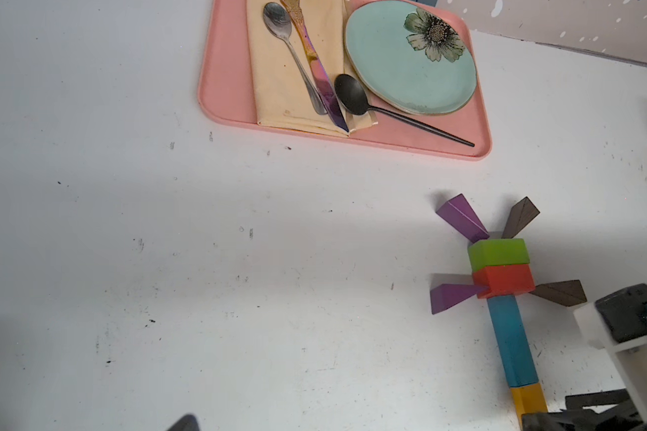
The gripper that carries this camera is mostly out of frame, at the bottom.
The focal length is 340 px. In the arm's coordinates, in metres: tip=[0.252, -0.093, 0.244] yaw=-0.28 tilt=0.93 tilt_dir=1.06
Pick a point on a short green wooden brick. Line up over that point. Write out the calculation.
Short green wooden brick: at (499, 253)
Where the gripper would land: (287, 411)
Gap right in the picture ≈ 0.225 m
Gap up in the picture ≈ 0.152 m
Picture right, in the arm's axes = (cos(yaw), sin(yaw)) = (cos(-0.28), sin(-0.28)) = (0.961, -0.276)
Picture up, in the arm's axes = (-sin(yaw), cos(yaw)) = (0.276, 0.961)
Move = gap right × picture right + gap up × picture up = 0.225 × (0.961, -0.276) + 0.152 × (0.276, 0.961) = (0.258, 0.084) m
New position = tip + move = (0.252, -0.093) + (0.258, 0.084) = (0.510, -0.009) m
Distance to move = √(0.258² + 0.084²) = 0.271 m
Lined up already (within 0.02 m)? 0.271 ≥ 0.02, so no
